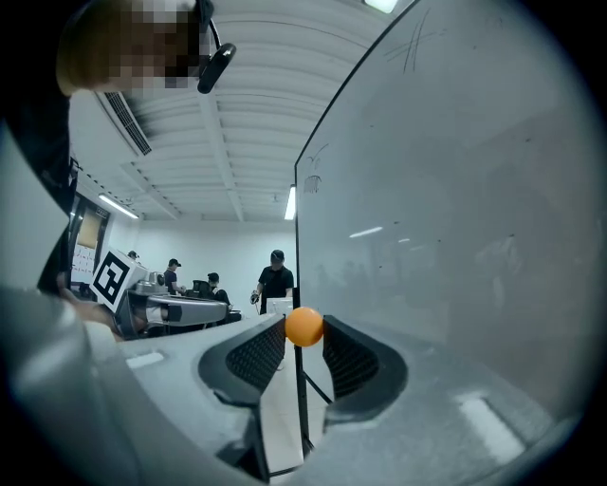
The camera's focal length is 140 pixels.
depth reading for the orange magnet near (303, 326) ... 3.8 in
depth reading for pixel (415, 156) ... 6.0 in
depth reading for pixel (378, 334) ... 7.6 in
depth reading for pixel (270, 235) ... 143.1 in
depth reading for pixel (386, 226) ... 8.0 in
